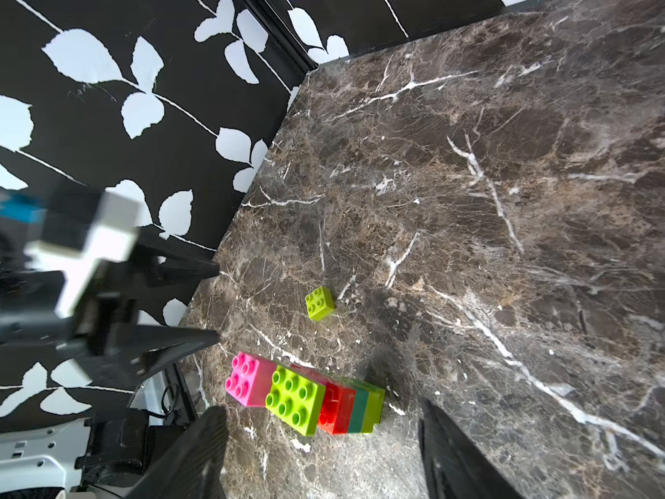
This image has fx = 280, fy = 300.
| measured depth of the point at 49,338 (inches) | 8.0 |
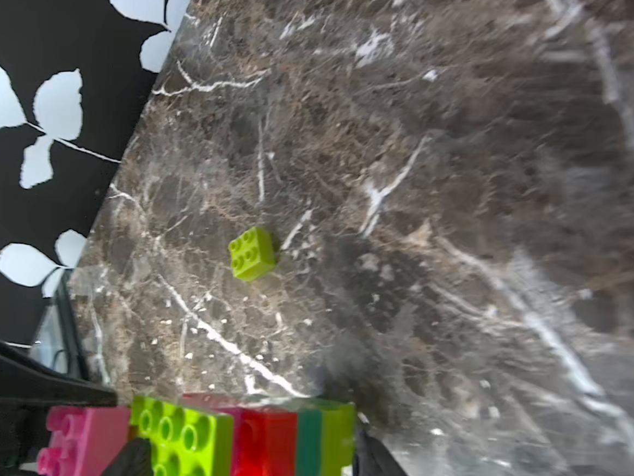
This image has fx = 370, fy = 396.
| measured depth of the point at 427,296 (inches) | 8.9 |
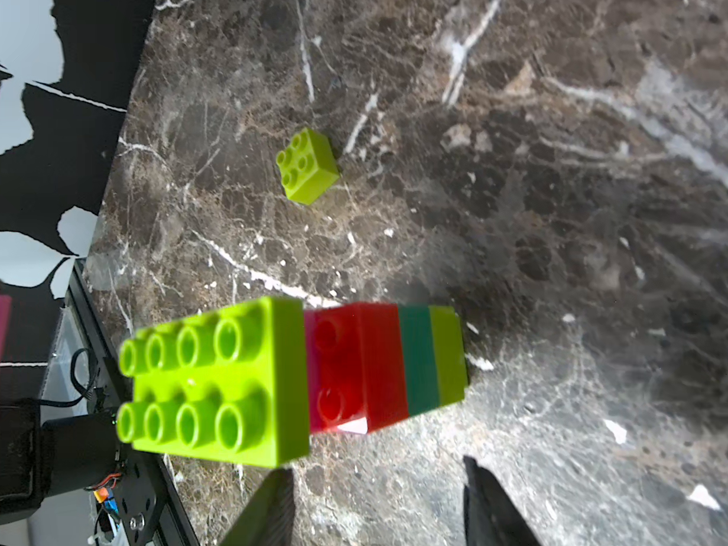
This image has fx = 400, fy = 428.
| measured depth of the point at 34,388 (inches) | 25.6 |
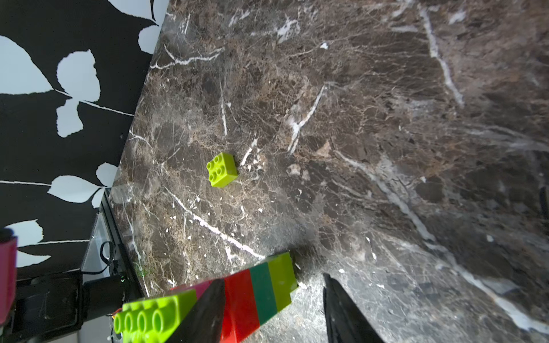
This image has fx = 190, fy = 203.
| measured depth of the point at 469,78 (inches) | 5.1 |
